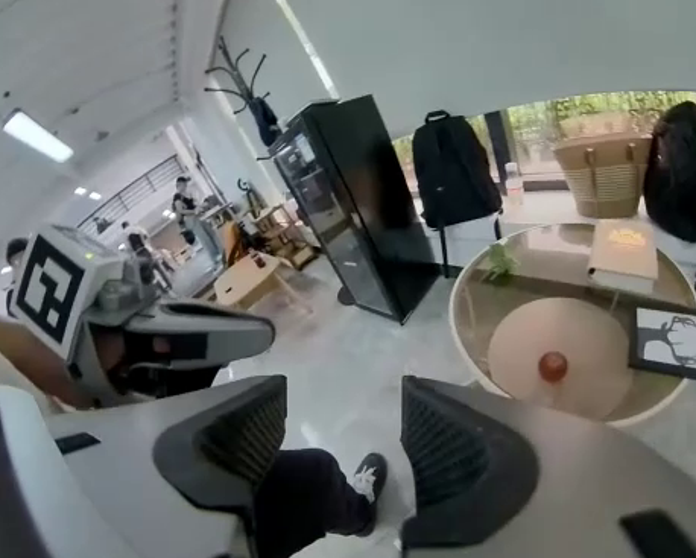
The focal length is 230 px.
Checking: how far is pixel <231, 142> from my camera right now in metres? Leave out the unit. Answer: 2.52
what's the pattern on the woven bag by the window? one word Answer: striped
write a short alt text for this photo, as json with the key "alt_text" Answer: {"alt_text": "wide view past two gripper jaws of a bright room with a round table, a black cabinet and a backpack"}
Now find how far pixel <216, 155> is from the shoe at <370, 476>. [metres] Leave out the unit. Answer: 4.25
does pixel <225, 152> exceed 2 meters in distance from the camera Answer: yes
Pixel <339, 364> and the shoe at <370, 476>: which of them is farther from the lens? Answer: pixel <339, 364>
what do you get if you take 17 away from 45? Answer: 45 minus 17 is 28.
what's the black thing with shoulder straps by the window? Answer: it's a backpack.
